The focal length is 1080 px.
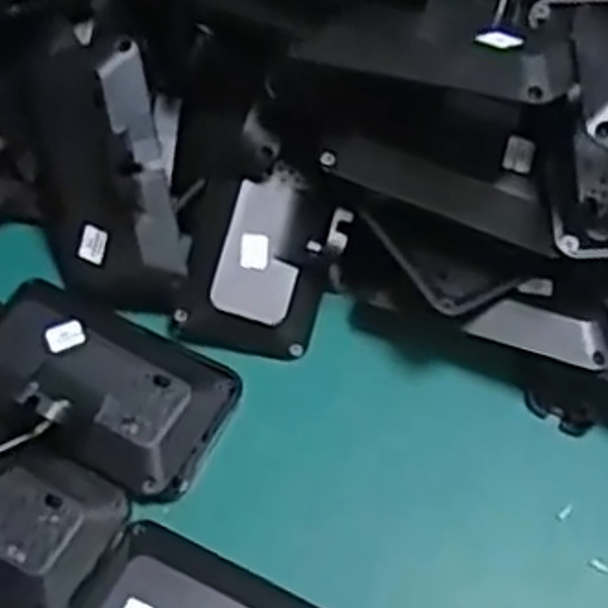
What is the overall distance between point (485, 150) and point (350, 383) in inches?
6.49

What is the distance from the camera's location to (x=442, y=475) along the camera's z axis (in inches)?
25.51

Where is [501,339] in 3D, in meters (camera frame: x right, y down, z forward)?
(0.118, 0.021, 0.640)

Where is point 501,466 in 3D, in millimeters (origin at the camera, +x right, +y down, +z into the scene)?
(119, 98, 645)

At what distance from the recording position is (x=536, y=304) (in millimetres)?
644

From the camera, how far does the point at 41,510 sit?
0.606 meters

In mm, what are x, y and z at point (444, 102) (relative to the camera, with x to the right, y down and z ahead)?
(79, -114, 615)

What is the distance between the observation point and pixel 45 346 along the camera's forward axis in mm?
654

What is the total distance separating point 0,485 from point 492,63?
1.167ft

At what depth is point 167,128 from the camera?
694 mm

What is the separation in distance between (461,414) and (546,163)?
0.160 meters

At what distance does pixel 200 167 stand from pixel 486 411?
23.8cm

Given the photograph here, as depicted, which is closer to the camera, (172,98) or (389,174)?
(389,174)

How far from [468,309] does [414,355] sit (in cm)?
6.6

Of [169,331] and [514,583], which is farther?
[169,331]

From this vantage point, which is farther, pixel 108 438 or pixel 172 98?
pixel 172 98

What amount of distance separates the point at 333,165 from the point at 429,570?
0.790 ft

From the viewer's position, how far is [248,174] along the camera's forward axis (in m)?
0.672

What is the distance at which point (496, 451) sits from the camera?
2.131 feet

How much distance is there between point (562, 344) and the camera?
0.635m

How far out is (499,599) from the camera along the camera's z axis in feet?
1.980
